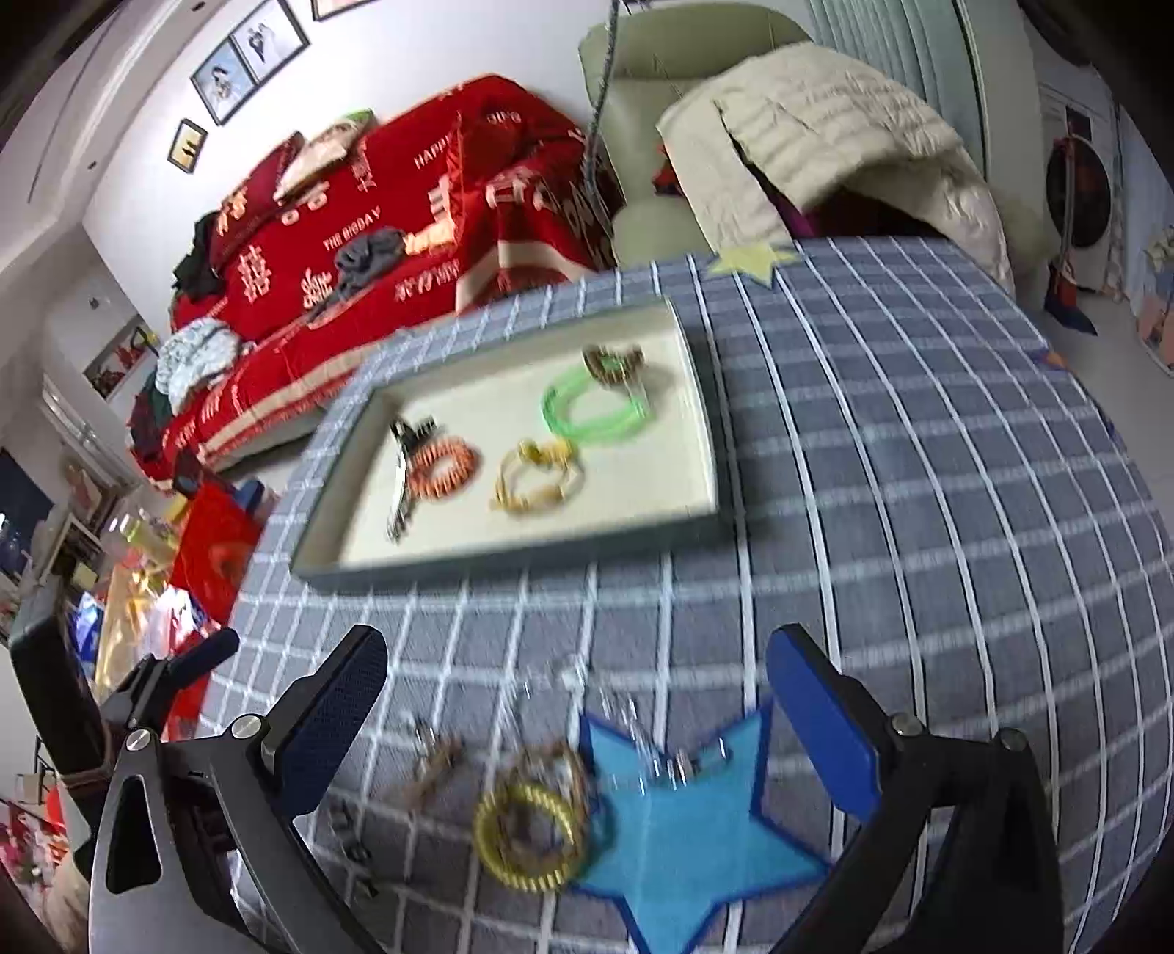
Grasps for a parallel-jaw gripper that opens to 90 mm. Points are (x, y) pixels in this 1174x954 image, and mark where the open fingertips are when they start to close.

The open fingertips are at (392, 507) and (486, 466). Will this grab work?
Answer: Yes

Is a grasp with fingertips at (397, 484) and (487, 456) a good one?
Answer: Yes

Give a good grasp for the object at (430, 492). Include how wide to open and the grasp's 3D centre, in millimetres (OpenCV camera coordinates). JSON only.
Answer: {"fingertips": [[395, 484], [489, 450]], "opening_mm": 85, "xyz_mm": [-102, -25, 331]}

